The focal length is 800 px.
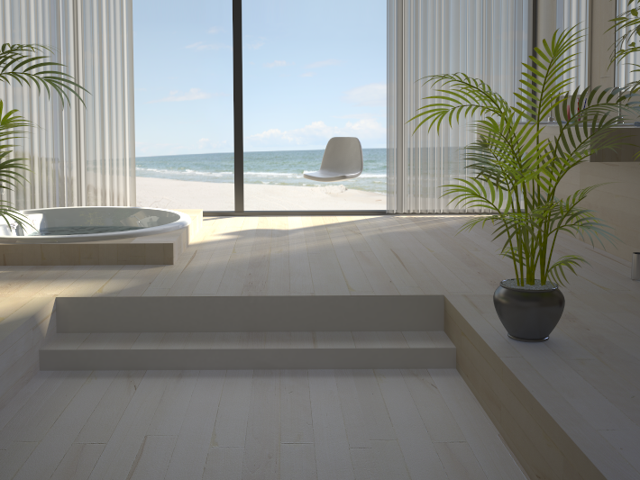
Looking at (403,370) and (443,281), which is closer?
(403,370)

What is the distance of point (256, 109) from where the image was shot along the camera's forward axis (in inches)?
658

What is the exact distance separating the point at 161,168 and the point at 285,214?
1031 centimetres

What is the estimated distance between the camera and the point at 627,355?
292cm

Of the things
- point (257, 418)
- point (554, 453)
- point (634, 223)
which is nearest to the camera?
point (554, 453)

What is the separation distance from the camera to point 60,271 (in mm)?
4367

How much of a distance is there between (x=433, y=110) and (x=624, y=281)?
161 centimetres

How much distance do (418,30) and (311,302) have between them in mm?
3404

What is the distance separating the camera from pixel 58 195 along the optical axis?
6550 millimetres

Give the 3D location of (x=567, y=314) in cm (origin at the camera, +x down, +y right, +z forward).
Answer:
(31, 104, 348)

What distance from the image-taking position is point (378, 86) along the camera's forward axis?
1661 cm

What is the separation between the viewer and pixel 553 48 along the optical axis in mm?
2758

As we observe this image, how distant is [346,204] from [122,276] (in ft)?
42.6

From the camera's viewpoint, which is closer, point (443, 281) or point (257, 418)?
point (257, 418)

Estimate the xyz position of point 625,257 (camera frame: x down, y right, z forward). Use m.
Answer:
(0.09, 1.76, 4.74)

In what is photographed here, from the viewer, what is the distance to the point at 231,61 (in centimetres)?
1649

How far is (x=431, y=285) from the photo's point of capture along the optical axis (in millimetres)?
4035

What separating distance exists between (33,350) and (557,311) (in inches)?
84.8

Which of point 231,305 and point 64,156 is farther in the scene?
point 64,156

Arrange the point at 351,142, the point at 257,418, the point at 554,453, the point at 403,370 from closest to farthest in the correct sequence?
the point at 554,453, the point at 257,418, the point at 403,370, the point at 351,142

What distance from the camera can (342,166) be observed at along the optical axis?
6388mm

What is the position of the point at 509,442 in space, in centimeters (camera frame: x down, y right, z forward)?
(67, 63, 278)

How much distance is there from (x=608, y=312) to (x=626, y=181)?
143cm
